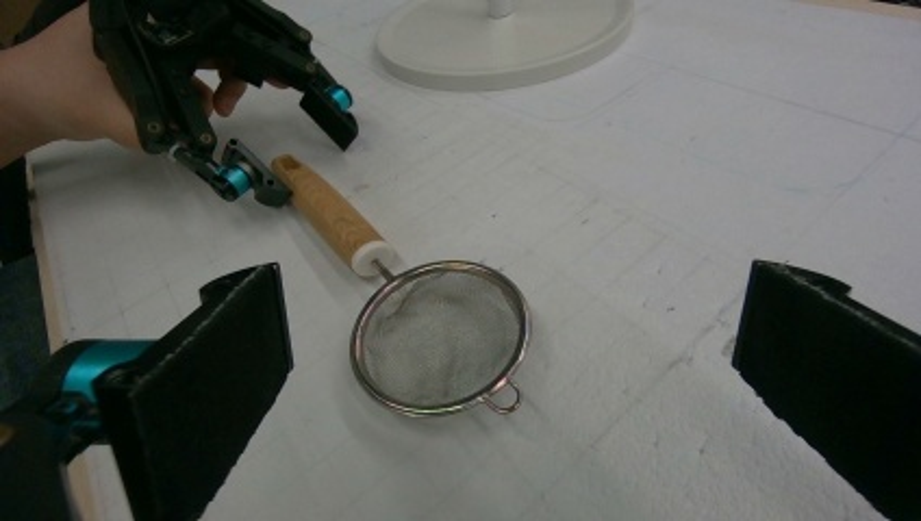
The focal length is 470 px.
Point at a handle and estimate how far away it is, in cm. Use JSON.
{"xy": [344, 229], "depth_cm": 21.9}
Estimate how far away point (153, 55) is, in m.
0.233
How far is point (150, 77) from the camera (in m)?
0.231
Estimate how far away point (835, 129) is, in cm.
24.0
